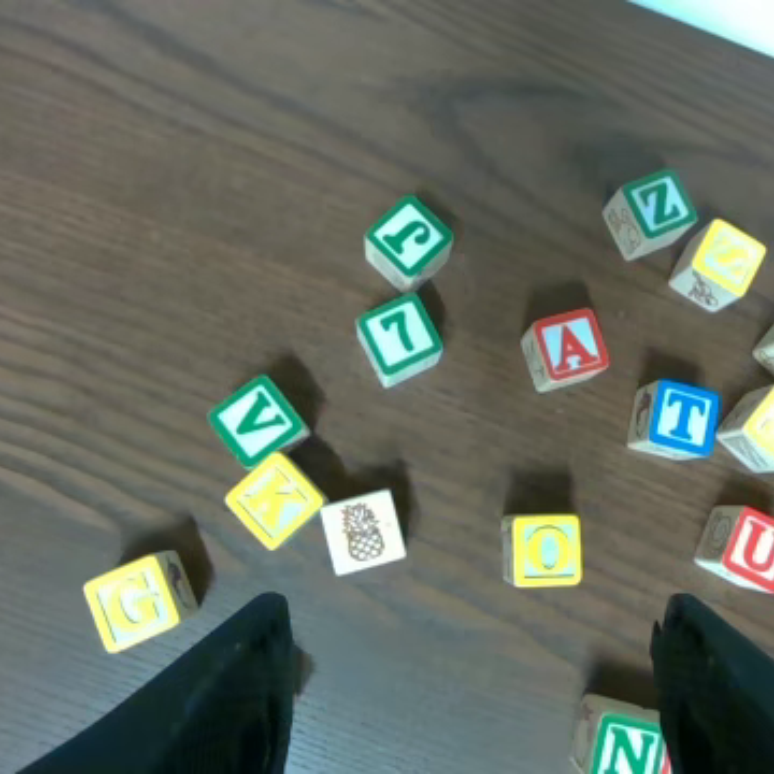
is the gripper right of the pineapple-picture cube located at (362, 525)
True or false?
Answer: true
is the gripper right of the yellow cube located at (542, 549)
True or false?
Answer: false
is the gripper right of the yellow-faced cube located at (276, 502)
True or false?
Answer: true
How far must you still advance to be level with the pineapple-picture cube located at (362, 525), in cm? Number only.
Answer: 17
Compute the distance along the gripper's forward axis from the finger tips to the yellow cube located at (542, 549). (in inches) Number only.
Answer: 7
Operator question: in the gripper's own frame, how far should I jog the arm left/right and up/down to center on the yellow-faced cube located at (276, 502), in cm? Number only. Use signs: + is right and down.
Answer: (-8, 10)
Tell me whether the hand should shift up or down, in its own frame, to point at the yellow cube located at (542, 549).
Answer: down
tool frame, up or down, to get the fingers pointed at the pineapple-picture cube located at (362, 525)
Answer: down
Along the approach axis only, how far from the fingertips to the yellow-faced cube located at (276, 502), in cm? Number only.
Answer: 17
